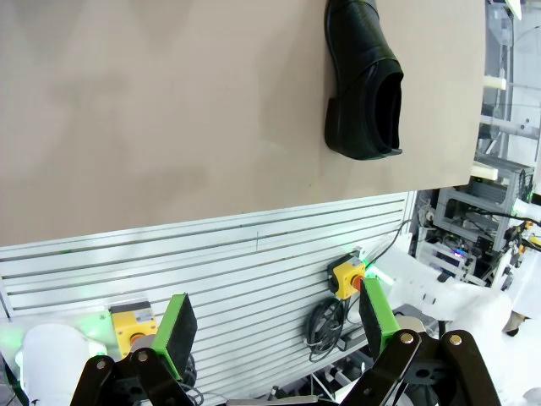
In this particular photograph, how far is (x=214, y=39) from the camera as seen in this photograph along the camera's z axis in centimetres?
29.1

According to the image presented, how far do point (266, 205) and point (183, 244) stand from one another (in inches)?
7.37

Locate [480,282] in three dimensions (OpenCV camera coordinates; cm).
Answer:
(180.0, 63.9, 216.4)

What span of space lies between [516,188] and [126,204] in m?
2.514

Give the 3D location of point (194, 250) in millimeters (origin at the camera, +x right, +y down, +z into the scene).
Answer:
(-133, 74, 518)

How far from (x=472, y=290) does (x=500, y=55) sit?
148.91 inches

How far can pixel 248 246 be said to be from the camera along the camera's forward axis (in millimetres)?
577

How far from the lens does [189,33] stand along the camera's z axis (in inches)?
10.83

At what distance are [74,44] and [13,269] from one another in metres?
0.358

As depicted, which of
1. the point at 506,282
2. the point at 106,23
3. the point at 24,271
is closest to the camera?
the point at 106,23

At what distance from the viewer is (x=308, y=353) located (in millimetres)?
800

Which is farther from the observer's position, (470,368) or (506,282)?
(506,282)

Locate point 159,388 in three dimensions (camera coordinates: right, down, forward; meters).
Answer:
(-0.036, 0.057, 0.081)

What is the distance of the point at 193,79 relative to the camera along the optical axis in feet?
0.968

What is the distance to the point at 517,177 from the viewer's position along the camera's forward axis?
1775 mm

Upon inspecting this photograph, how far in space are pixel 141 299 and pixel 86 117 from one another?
1.143 feet

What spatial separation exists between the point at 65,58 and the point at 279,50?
23.9 centimetres

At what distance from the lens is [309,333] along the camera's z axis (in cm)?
72.4

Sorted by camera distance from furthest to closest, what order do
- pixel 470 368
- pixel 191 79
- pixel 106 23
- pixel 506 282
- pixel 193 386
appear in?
pixel 506 282, pixel 193 386, pixel 191 79, pixel 106 23, pixel 470 368

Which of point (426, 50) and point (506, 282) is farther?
point (506, 282)

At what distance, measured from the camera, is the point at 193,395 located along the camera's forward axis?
0.624 metres

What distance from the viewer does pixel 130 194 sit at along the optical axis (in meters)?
0.299

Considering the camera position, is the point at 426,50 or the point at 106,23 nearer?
the point at 106,23
